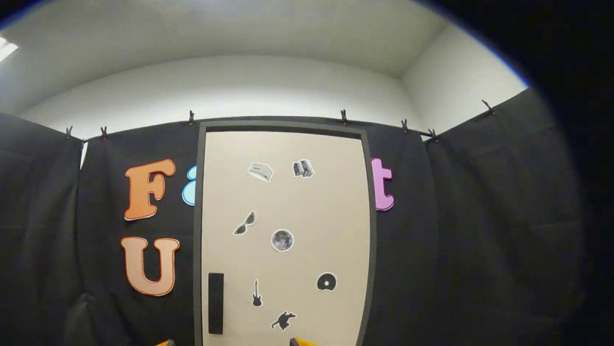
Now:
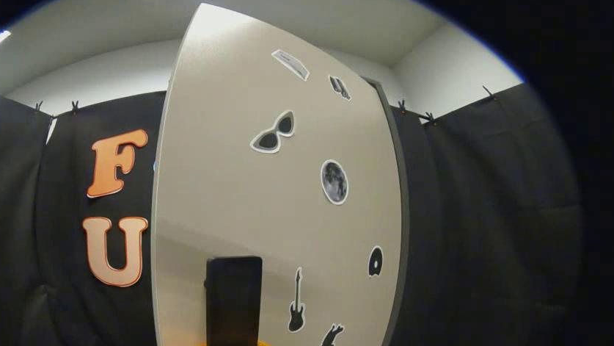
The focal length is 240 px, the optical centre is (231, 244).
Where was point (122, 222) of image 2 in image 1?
[157, 242]
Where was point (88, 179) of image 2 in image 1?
[124, 204]
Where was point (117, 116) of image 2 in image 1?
[145, 144]
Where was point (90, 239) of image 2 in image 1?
[128, 255]
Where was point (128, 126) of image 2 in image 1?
[157, 155]
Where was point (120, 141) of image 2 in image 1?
[151, 169]
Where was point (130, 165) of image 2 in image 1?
[162, 193]
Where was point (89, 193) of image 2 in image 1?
[126, 216]
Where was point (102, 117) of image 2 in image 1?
[131, 144]
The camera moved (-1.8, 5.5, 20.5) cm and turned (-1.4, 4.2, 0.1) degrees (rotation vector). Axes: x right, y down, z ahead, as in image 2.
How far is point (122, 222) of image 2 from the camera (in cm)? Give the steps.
Match in image 1: (157, 242)
Lens distortion: too large to triangulate
Depth by eye ≈ 77.5 cm
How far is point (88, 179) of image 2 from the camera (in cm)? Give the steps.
Match in image 1: (124, 204)
Lens distortion: too large to triangulate
Depth by eye ≈ 80.3 cm
